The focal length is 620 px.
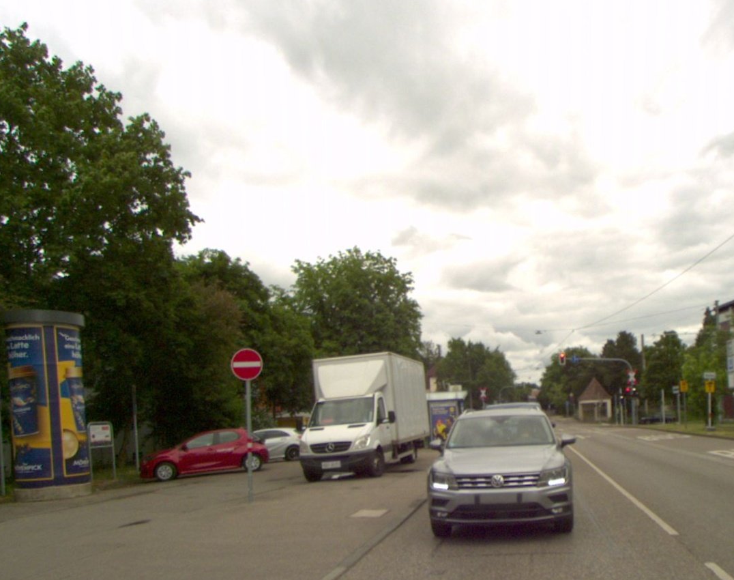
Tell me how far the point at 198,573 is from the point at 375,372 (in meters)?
10.8

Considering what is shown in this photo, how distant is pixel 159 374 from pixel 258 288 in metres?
10.8

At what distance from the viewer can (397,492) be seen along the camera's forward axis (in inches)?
511

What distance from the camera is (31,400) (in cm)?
1464

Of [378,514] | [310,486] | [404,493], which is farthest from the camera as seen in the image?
[310,486]

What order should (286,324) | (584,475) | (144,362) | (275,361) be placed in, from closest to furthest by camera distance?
(584,475) < (144,362) < (275,361) < (286,324)

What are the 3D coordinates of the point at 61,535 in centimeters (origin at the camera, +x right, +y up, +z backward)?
(-486, -400, -1043)

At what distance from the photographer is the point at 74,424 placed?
14977mm

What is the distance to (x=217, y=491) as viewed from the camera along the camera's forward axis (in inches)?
623

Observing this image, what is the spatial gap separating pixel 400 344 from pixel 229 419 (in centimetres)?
2810

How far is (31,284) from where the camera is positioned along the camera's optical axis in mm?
18715

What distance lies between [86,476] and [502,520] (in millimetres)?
11590

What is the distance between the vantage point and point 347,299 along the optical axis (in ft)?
181

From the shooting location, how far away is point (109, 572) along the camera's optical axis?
23.8 feet

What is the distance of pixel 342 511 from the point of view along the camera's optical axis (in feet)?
35.5

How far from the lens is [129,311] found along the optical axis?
2250 cm

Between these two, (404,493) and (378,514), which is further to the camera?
(404,493)

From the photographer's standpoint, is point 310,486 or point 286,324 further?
point 286,324

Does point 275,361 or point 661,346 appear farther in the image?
point 661,346

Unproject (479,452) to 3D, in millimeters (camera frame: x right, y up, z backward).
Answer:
(1745, -2466, -9186)

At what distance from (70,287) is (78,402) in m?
7.37

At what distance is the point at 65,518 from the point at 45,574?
18.7 ft

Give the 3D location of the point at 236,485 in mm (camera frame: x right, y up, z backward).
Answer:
(-3568, -5469, -17493)
